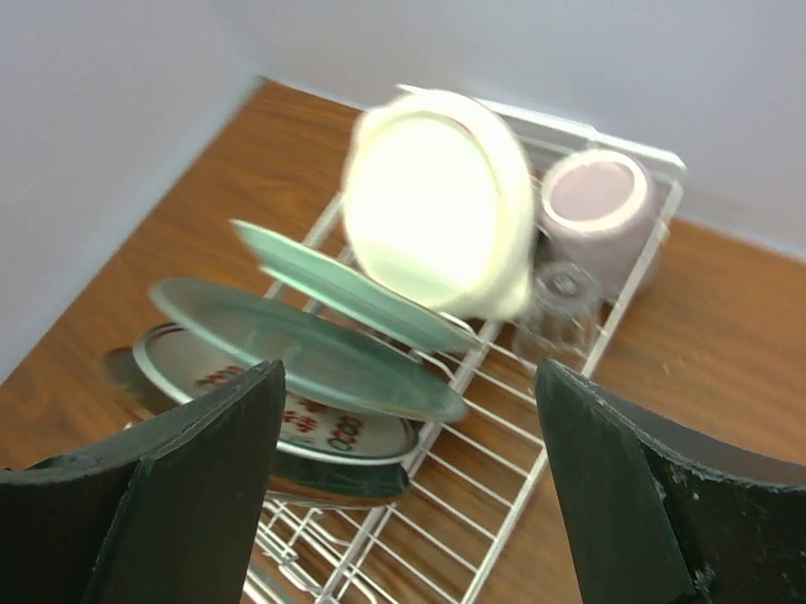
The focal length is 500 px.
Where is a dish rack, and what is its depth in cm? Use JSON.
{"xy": [323, 550], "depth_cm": 43.3}
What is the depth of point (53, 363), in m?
0.63
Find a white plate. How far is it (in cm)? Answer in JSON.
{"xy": [183, 365], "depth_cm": 32.1}
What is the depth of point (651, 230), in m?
0.35
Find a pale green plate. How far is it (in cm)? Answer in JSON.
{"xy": [329, 282], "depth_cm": 28.0}
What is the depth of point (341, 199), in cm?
45.2
